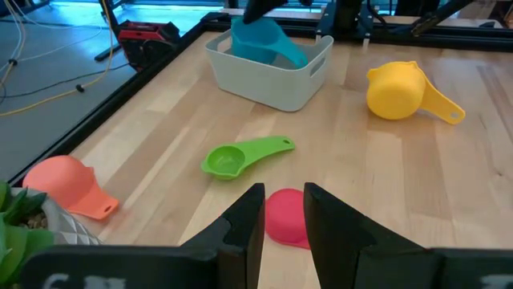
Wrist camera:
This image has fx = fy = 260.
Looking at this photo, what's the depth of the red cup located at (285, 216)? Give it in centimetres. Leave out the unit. 27.0
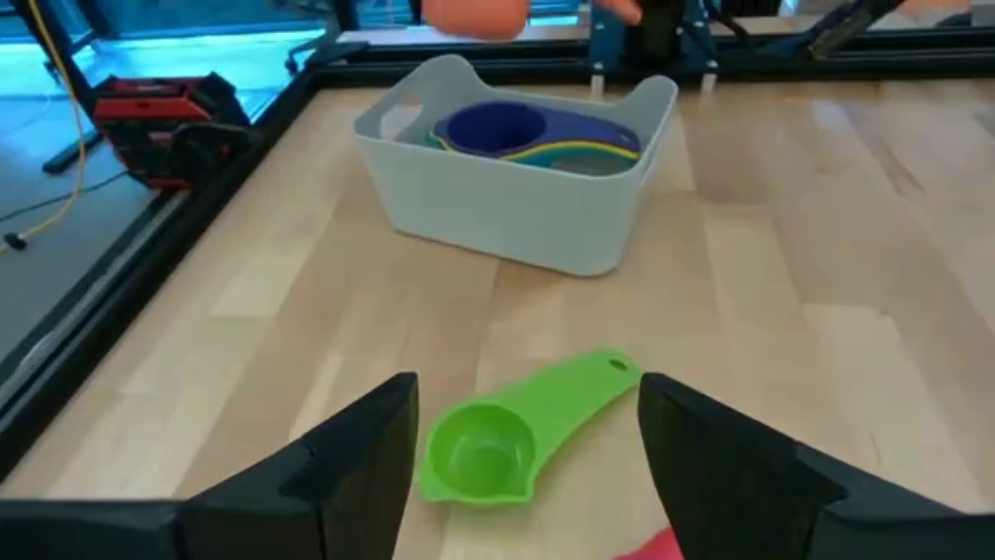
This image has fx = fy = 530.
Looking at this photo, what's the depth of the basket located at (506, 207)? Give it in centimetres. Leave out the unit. 32.7
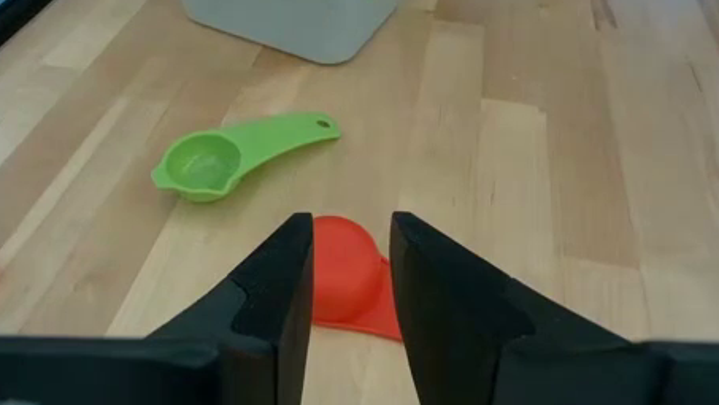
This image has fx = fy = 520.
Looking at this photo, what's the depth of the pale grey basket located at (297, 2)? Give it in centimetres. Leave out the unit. 39.4
